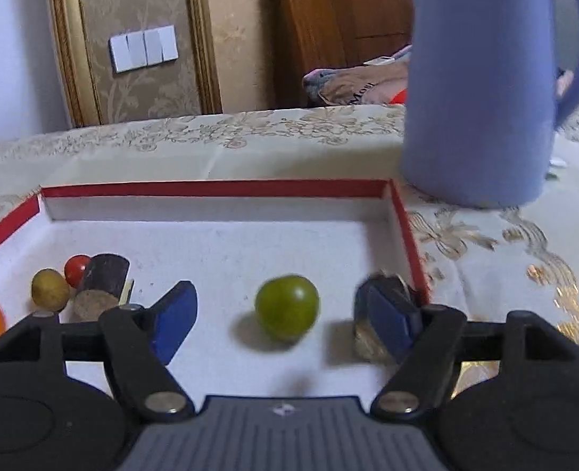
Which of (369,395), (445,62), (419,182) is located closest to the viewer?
(369,395)

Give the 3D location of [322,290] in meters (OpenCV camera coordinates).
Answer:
(0.020, 0.034, 0.246)

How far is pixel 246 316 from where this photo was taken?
23.1cm

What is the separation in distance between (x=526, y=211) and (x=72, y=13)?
94.7 cm

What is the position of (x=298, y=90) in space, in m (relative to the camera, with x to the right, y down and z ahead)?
(0.027, -0.433, 1.139)

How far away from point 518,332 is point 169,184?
286mm

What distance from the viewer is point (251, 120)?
554mm

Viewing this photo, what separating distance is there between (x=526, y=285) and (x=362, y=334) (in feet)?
0.42

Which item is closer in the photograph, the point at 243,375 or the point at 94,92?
the point at 243,375

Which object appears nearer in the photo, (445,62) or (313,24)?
(445,62)

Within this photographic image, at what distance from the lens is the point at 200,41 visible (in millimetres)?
958

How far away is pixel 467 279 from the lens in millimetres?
242

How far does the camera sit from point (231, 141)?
482 mm

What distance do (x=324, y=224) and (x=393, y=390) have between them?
0.795 feet

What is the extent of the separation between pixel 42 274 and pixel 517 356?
26.5 cm

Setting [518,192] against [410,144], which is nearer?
[518,192]

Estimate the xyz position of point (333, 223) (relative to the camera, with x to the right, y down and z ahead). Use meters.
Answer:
(0.034, -0.009, 0.303)

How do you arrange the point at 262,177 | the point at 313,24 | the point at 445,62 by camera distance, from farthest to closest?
the point at 313,24 > the point at 262,177 > the point at 445,62

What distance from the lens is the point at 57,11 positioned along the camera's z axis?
68.5cm

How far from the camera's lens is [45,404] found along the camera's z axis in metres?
0.05

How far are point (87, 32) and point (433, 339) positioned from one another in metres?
0.98

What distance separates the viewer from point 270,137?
0.49 metres

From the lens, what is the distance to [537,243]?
0.861 ft
